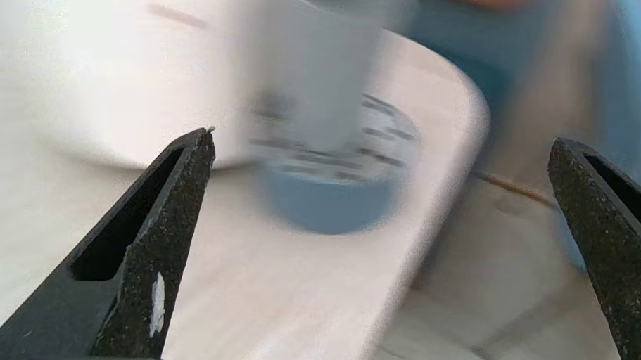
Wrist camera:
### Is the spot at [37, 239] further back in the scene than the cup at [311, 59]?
yes

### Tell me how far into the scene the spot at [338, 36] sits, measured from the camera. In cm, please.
25.2

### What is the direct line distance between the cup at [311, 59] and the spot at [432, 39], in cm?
104.1

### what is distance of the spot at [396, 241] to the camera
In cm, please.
34.4

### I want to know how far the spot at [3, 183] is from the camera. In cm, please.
36.7

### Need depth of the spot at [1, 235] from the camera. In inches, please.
13.0

